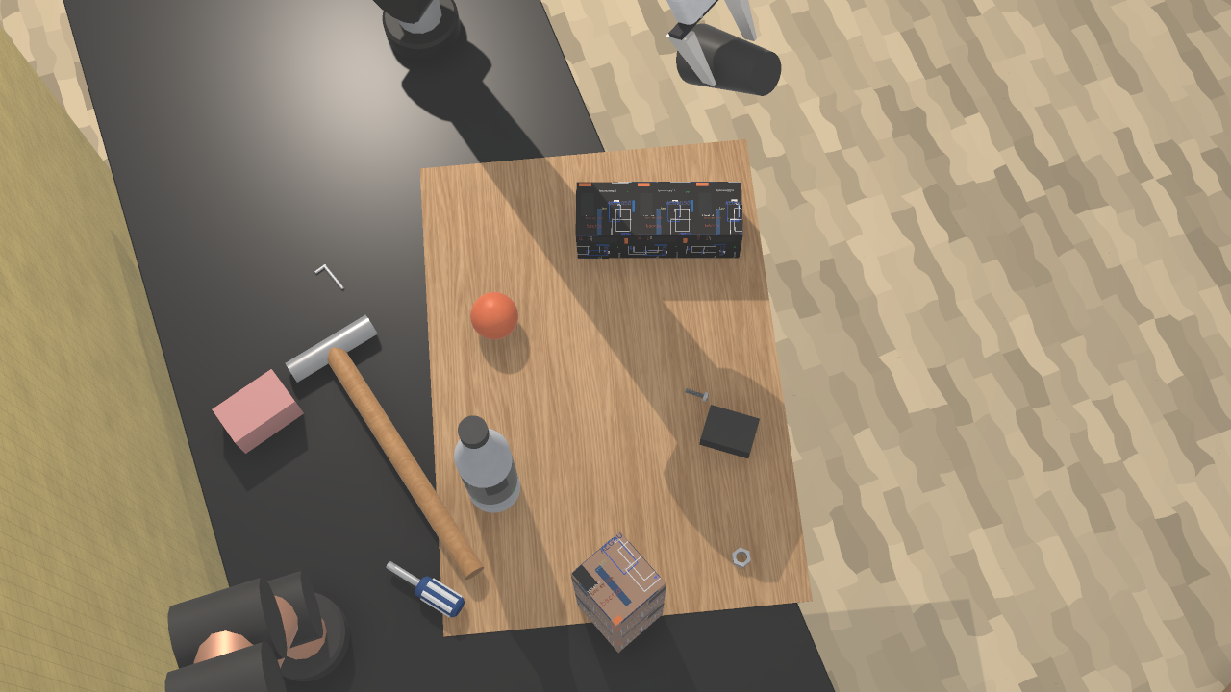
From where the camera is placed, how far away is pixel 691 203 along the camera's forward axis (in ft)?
5.40

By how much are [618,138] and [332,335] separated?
1031 millimetres

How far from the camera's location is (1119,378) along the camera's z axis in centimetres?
237.0

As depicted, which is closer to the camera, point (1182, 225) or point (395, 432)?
point (395, 432)

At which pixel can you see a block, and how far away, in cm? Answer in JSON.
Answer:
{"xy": [258, 411], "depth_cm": 158.7}

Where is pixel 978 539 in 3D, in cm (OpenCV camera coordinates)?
(59.7, 31.9, 227.7)

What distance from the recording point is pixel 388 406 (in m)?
1.64

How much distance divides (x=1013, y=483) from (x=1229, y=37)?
992 mm

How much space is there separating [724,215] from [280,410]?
0.56 meters

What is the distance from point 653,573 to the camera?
1.38 m

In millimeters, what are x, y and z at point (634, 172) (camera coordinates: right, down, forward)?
(24, -218, 1738)

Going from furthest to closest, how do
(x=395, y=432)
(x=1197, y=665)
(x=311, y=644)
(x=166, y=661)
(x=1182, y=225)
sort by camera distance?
(x=1182, y=225)
(x=1197, y=665)
(x=166, y=661)
(x=395, y=432)
(x=311, y=644)

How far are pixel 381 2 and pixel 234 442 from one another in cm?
56.8

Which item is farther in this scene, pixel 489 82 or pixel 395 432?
pixel 489 82

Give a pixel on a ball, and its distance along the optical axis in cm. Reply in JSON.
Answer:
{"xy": [494, 315], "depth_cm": 161.4}

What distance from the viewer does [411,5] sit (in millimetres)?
1678

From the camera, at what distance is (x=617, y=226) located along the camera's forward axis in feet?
5.37

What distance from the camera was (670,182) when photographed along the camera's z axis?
1.66 metres

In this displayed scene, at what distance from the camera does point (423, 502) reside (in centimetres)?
156.9
